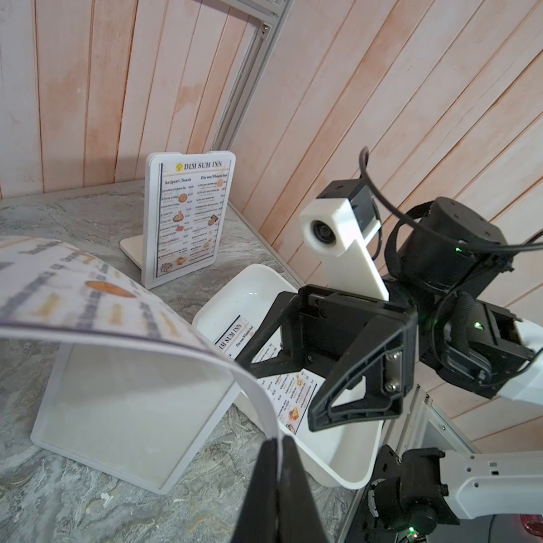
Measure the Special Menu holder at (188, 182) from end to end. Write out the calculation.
True size ≈ 21.2 cm
Edges: (162, 283), (187, 155)
Size in the image = √((187 - 162)² + (283 - 155)²) = 130 px
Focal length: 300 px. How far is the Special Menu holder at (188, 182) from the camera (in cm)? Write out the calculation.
Depth = focal length × true size / size in the image = 300 × 21.2 / 130 = 48.9 cm
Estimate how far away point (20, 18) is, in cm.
38.2
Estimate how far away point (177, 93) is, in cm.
61.7
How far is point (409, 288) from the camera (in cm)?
27.3
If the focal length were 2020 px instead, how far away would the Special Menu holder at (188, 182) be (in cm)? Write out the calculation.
Depth = focal length × true size / size in the image = 2020 × 21.2 / 130 = 329.4 cm
